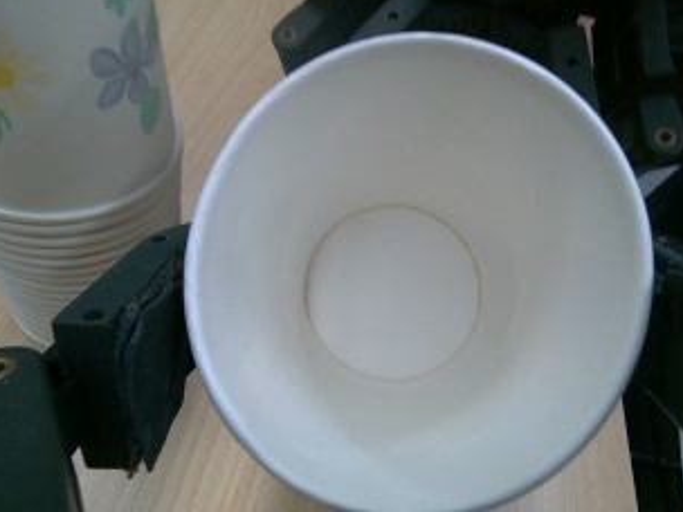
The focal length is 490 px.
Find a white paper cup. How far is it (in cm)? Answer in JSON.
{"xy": [419, 261], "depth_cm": 12.7}
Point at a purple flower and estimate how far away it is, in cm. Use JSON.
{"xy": [115, 68], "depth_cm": 12.0}
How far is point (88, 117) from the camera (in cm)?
12.2
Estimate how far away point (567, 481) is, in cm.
23.3
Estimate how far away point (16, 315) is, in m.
0.195
